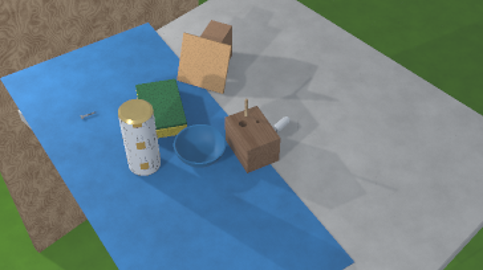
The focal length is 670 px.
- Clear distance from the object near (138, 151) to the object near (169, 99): 2.7 centimetres
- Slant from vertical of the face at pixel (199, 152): 90 deg
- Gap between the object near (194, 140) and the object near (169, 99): 1.2 centimetres
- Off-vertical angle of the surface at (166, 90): 90 deg
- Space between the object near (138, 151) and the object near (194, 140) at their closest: 2.4 centimetres
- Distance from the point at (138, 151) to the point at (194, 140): 12.4 centimetres
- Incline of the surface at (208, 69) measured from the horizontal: 63 deg
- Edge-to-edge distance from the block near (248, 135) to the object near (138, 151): 11.8 centimetres
